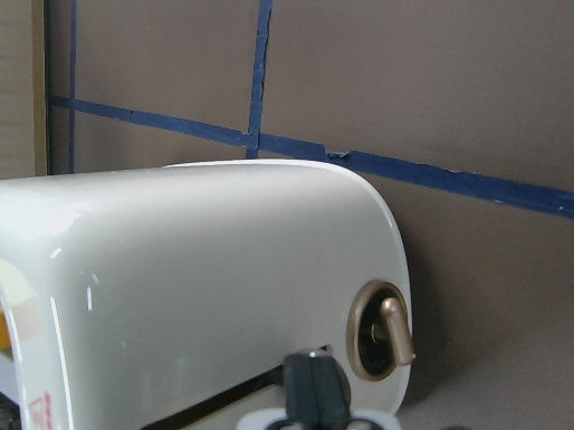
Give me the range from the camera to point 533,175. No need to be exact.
Approximately 203 mm
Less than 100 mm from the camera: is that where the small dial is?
No
